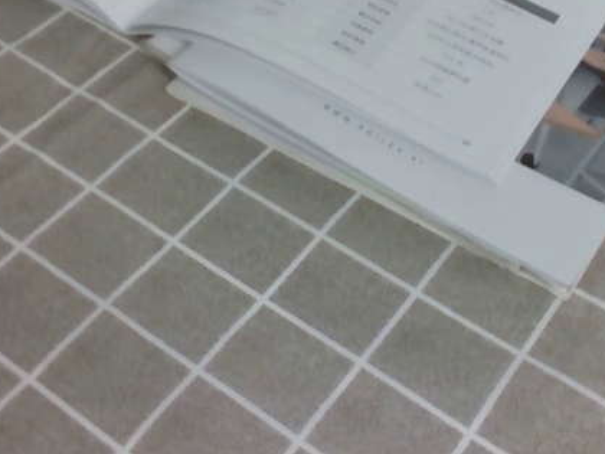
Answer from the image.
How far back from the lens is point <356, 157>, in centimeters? 38.1 centimeters
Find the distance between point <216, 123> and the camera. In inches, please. 16.3 inches
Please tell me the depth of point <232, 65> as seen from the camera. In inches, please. 16.2 inches
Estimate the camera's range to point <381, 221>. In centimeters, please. 37.7 centimeters
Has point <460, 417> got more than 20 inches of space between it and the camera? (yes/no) No
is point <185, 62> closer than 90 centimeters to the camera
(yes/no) Yes
